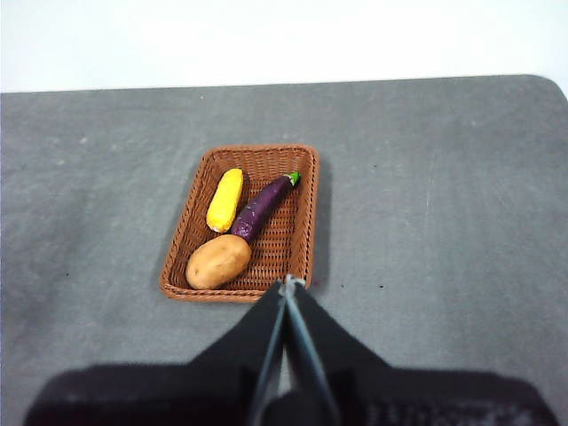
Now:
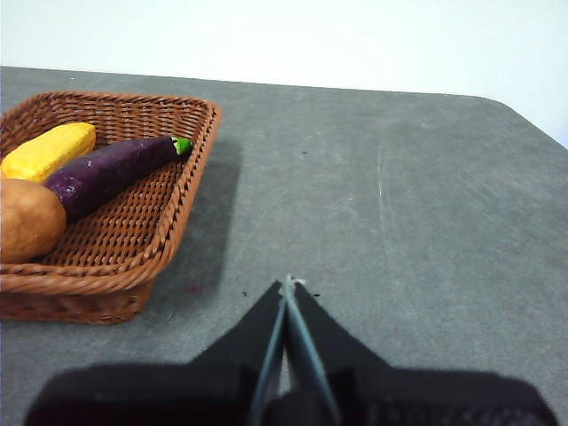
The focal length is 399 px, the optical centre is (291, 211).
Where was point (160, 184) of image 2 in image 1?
[286, 209]
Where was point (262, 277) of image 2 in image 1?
[350, 275]
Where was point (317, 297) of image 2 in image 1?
[381, 287]
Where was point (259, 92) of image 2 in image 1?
[339, 94]
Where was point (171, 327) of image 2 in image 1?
hidden
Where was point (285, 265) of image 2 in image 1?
[363, 266]
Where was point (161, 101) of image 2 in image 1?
[279, 149]
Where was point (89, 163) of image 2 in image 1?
[252, 214]
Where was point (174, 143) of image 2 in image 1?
[290, 180]
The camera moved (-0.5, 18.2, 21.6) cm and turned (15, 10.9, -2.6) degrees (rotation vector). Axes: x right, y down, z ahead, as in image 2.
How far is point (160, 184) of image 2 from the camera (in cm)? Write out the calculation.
Same point in image 1: (286, 209)
Lens distortion: small
With the camera's turn undone = (286, 209) rotated by (-15, -10.9, 2.6) degrees = (205, 315)
Shift in y = 315 - 184 = 131 px
Pixels from centre = 315 - 211 = 104 px
Depth = (focal length × move down - pixels from centre × move ahead) / shift = (399 × 18.2 - 104 × 21.6) / 131 = (7261.8 - 2246.4) / 131 = 5015.4 / 131 = 38.3 cm
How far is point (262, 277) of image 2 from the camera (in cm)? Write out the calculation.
Same point in image 1: (350, 275)
Lens distortion: small
With the camera's turn undone = (350, 275) rotated by (-15, -10.9, 2.6) degrees = (269, 390)
Shift in y = 390 - 277 = 113 px
Pixels from centre = 390 - 211 = 179 px
Depth = (focal length × move down - pixels from centre × move ahead) / shift = (399 × 18.2 - 179 × 21.6) / 113 = (7261.8 - 3866.4) / 113 = 3395.4 / 113 = 30.0 cm
